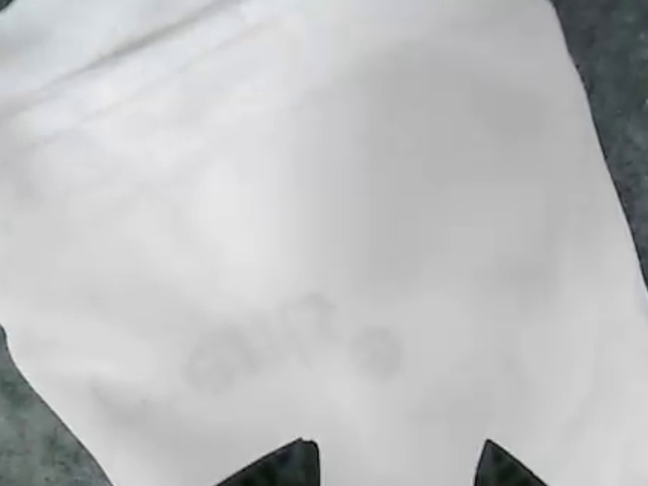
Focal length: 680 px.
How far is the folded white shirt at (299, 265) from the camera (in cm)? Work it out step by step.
Physical size ≈ 15.6 cm
Edges: (23, 374), (600, 148)
Size in pixels = √((600 - 23)² + (374 - 148)²) = 620 px
Depth = focal length × physical size / size in pixels = 680 × 15.6 / 620 = 17.1 cm
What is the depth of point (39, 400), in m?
0.18
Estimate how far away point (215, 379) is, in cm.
18.0
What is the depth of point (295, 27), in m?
0.16
